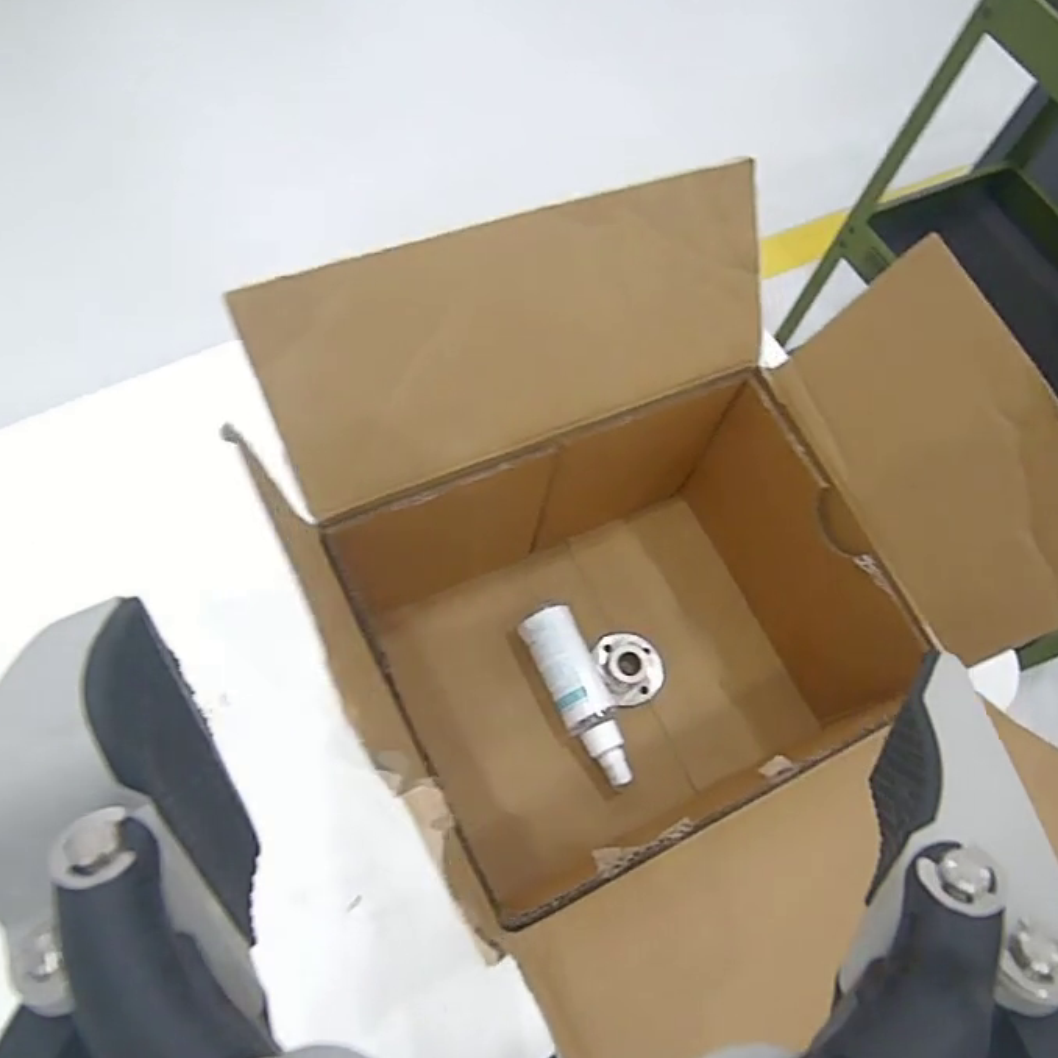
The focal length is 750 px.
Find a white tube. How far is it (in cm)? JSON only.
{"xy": [556, 646], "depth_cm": 52.7}
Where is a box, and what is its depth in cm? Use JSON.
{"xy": [529, 411], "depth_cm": 43.0}
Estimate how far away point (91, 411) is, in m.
0.579
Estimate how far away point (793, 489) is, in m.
0.499
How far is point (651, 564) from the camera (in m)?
0.599
